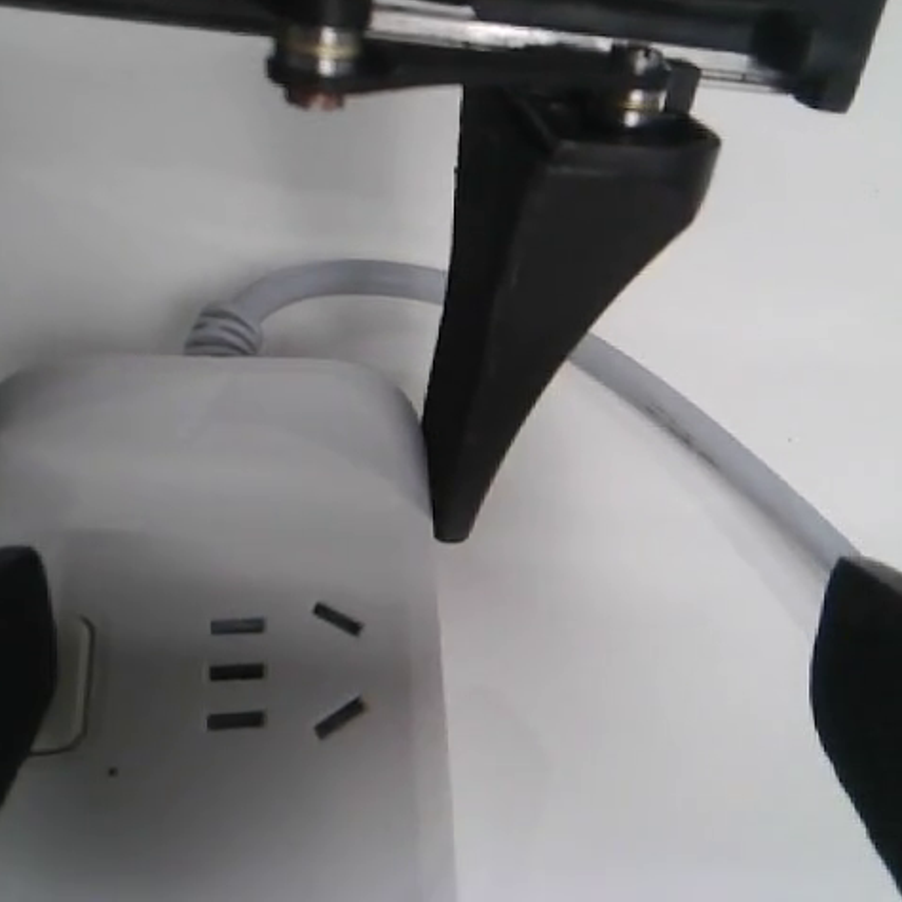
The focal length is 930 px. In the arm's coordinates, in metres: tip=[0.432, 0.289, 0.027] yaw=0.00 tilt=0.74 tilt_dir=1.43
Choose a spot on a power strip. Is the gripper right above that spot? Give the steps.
Power strip: pixel (226, 517)
Where the gripper would land: (410, 685)
Gap right in the picture ≈ -0.029 m
Gap up in the picture ≈ 0.024 m
Picture right, in the arm's axes = (cos(yaw), sin(yaw)) = (cos(0.00), sin(0.00)) = (1.000, 0.000)
Picture up, in the arm's axes = (-sin(yaw), cos(yaw)) = (0.000, 1.000)
Move = gap right × picture right + gap up × picture up = -0.029 × (1.000, 0.000) + 0.024 × (0.000, 1.000) = (-0.029, 0.024) m
Goal = tip + move = (0.432, 0.289) + (-0.029, 0.024) = (0.403, 0.313) m
Distance to move = √((-0.029)² + 0.024²) = 0.038 m
Lined up (within 0.02 m)? 0.038 ≥ 0.02, so no
